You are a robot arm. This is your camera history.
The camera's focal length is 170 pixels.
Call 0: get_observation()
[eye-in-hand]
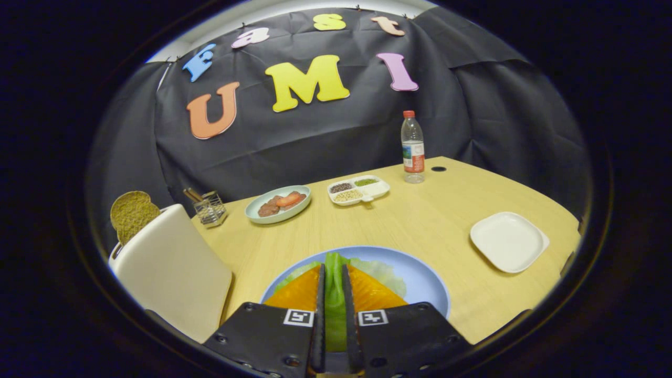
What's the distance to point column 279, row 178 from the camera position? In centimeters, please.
70.3 cm.
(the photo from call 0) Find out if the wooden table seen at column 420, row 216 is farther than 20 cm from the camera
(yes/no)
Yes.
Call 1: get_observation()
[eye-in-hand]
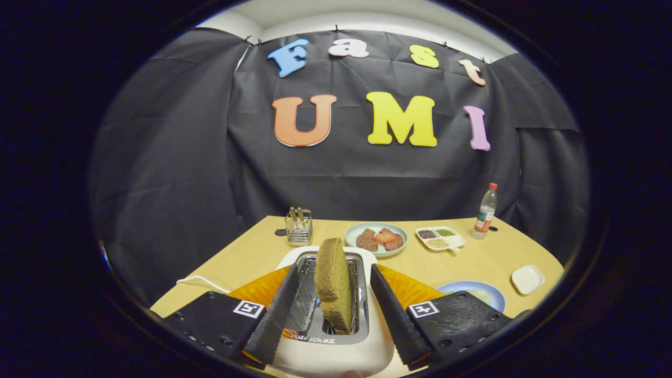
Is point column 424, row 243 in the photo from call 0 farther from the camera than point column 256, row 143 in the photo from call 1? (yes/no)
No.
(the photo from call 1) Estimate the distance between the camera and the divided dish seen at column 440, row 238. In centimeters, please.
47.8 cm.
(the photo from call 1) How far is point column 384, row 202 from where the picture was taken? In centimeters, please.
76.1 cm.
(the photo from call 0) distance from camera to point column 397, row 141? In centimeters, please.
73.2 cm.
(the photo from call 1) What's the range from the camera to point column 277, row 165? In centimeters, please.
72.7 cm.
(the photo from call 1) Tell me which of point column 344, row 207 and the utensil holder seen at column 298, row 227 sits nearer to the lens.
The utensil holder seen at column 298, row 227.
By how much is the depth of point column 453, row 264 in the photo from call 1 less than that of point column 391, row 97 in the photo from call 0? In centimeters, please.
29.8 cm.
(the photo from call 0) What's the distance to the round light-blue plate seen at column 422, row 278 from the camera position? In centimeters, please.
14.9 cm.
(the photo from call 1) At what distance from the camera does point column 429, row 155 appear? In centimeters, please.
70.7 cm.
